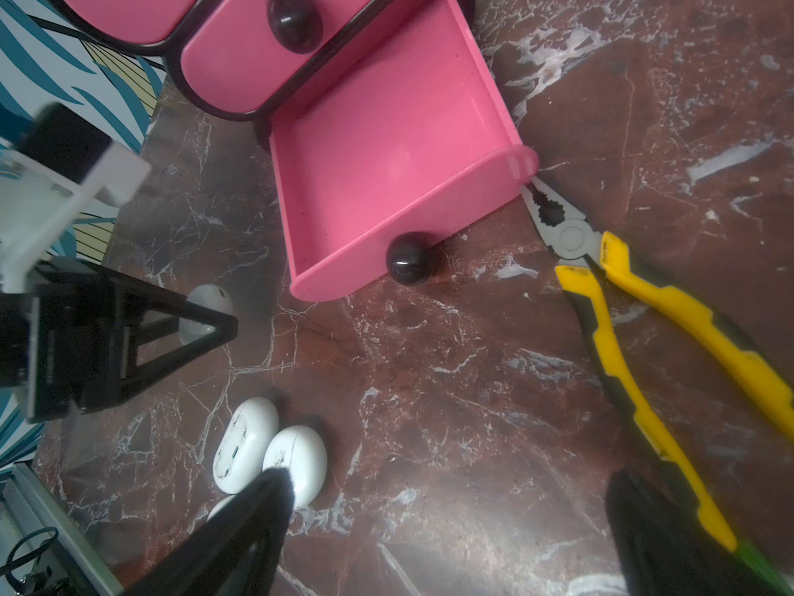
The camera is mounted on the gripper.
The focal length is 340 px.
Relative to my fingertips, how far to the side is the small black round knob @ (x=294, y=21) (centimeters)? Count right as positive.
-9.0
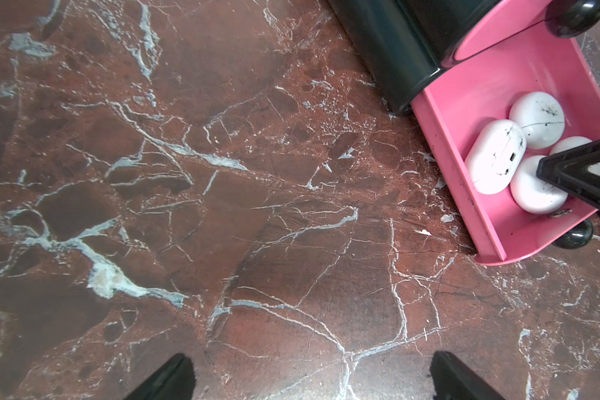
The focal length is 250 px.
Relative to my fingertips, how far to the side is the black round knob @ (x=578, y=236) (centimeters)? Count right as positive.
22.1
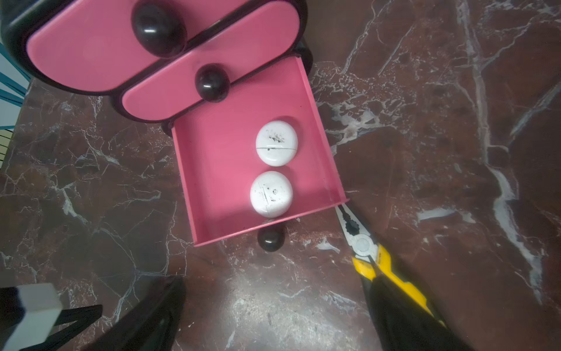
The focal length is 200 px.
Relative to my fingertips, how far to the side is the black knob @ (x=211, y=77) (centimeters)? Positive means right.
-5.7
